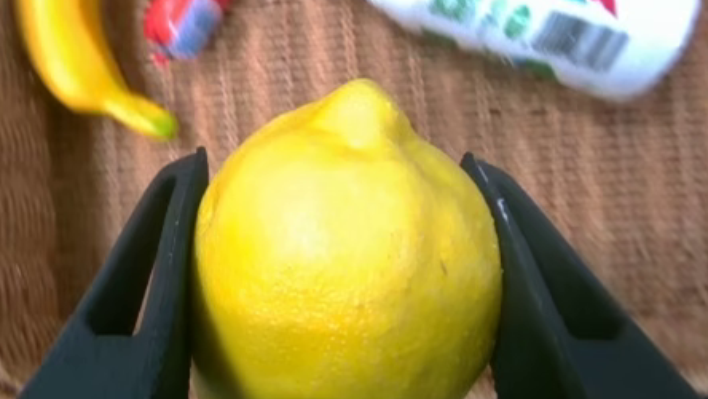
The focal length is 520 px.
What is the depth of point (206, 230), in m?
0.102
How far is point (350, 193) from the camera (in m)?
0.090
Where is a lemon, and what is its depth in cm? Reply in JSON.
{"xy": [348, 270], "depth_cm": 8.6}
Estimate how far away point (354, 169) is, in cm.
9.3
